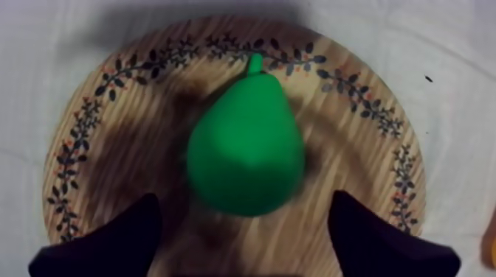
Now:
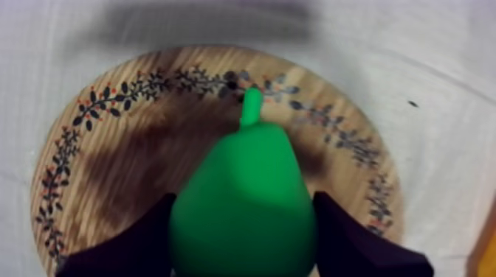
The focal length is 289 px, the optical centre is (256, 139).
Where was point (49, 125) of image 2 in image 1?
[68, 98]
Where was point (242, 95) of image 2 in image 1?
[272, 63]
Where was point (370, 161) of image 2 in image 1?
[394, 132]
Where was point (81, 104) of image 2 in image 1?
[105, 73]
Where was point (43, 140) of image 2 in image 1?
[60, 114]
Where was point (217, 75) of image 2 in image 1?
[248, 43]
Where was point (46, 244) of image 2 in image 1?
[58, 228]
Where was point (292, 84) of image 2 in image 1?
[320, 53]
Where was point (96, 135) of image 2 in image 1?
[119, 105]
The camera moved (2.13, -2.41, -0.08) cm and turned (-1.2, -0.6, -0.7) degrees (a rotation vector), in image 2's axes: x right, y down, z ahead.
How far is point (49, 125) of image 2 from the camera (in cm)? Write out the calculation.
Match in image 1: (68, 98)
Lens distortion: too large to triangulate
Depth by eye ≈ 17.4 cm
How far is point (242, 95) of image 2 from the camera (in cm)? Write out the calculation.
Match in image 1: (272, 63)
Lens distortion: small
With the camera's turn undone = (272, 63) rotated by (1.2, 0.6, 0.7) degrees = (276, 57)
Parallax in y = 57 - 95 = -38 px
Pixels from centre = 57 - 139 = -82 px
Depth = (focal length · move down - pixels from centre · move ahead) / parallax = (289 · (-2.41) - (-82) · (-0.08)) / (-38) = (-696.49 - 6.56) / (-38) = -703.05 / (-38) = 18.5 cm
